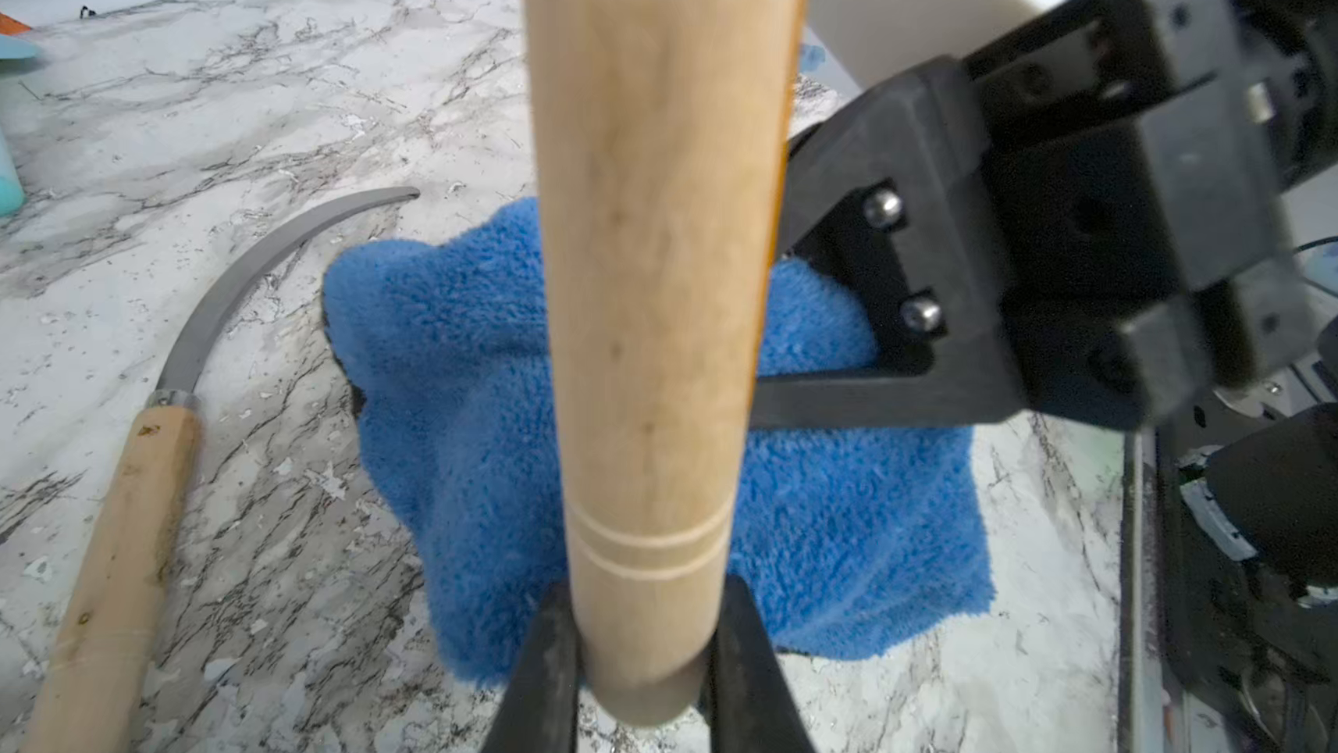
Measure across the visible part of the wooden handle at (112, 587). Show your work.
True size ≈ 2.8 cm
Endpoints: (78, 577), (162, 603)
Apparent size = sqrt((162 - 78)^2 + (603 - 577)^2) = 88 px
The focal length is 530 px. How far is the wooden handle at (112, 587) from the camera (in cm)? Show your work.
Depth = focal length * true size / apparent size = 530 * 2.8 / 88 = 16.9 cm
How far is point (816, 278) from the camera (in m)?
0.105
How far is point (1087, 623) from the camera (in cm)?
23.0
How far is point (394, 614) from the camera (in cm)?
19.1
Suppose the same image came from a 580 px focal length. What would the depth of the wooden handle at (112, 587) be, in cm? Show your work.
Depth = focal length * true size / apparent size = 580 * 2.8 / 88 = 18.5 cm
